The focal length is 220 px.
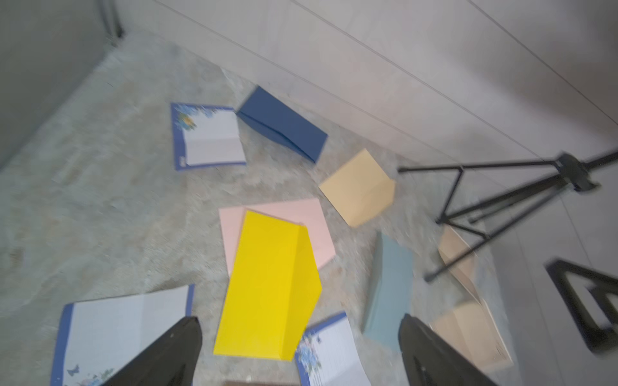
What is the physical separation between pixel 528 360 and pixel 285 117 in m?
0.885

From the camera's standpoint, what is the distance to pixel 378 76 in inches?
20.28

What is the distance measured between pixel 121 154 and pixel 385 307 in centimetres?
57.0

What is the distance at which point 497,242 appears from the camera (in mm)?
724

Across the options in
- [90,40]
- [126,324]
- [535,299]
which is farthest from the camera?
[535,299]

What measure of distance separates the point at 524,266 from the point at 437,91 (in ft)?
1.853

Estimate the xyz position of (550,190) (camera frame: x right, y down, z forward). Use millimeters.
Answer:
(471, -23, 405)

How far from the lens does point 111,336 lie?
281 mm

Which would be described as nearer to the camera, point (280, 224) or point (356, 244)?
point (280, 224)

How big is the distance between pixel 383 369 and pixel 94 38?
2.641 ft

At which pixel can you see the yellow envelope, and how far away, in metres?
(267, 284), 0.380 metres

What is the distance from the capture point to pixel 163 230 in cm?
34.9

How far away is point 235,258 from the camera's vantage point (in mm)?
375

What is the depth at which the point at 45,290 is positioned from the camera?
27.3cm

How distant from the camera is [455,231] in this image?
25.32 inches

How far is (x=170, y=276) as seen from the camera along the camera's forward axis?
330 mm

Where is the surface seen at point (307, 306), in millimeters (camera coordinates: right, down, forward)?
(14, 171, 381)

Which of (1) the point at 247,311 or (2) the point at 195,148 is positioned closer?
(1) the point at 247,311
